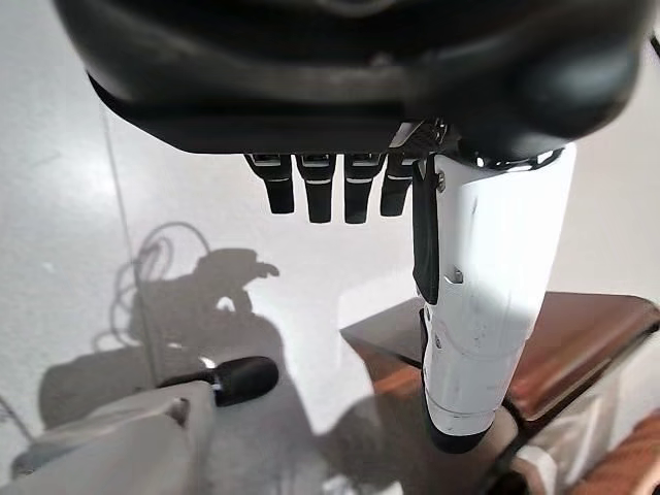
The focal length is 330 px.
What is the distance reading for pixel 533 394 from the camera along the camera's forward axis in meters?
0.299

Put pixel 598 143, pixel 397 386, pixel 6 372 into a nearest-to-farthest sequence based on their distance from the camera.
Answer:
pixel 6 372, pixel 397 386, pixel 598 143

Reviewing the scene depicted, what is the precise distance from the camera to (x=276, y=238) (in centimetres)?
60.2

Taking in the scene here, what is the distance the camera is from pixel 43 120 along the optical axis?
1.747 ft

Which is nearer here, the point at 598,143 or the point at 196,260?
the point at 196,260

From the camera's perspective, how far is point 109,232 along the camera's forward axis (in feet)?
1.744

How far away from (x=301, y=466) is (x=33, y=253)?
0.532 metres

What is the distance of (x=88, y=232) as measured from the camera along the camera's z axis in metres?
0.522

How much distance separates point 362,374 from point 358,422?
0.081m

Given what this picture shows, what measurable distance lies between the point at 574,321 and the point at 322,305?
37.6cm

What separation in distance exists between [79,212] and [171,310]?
0.689 feet

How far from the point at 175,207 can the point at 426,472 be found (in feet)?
2.162

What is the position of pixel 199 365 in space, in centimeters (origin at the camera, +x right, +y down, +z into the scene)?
(-22.3, 19.6, 53.0)

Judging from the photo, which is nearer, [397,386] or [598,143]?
[397,386]

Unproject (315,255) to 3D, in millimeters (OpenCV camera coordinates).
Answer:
(-45, 23, 614)

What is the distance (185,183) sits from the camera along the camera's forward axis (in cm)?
58.2

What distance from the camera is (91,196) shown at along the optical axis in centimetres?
53.3

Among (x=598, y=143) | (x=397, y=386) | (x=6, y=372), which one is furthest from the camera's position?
(x=598, y=143)

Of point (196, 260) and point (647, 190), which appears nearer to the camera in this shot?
point (196, 260)

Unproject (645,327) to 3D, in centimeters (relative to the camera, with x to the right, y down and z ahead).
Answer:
(35.9, 10.0, 39.0)

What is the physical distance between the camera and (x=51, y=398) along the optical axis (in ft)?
1.513

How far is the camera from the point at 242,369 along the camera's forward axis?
1.707 feet

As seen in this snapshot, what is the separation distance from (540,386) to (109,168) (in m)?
0.667
